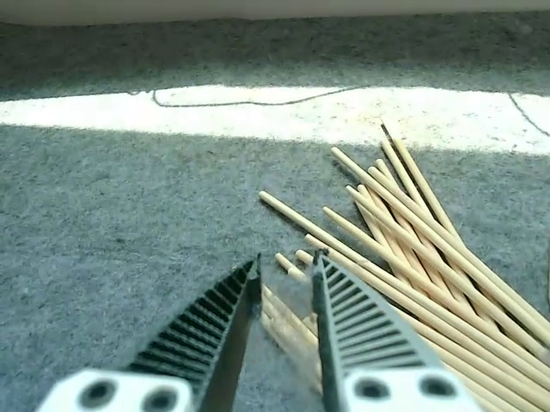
The camera sees the point at (119, 257) at a depth of 247 millimetres.
The distance between the lens and the point at (442, 278) is 223 millimetres.
The front-to-back separation from the chopsticks seen at (413, 257) back to the point at (232, 51) is 160 millimetres.
The actual distance between the point at (442, 278) and the chopsticks seen at (413, 257) is close to 19 millimetres.
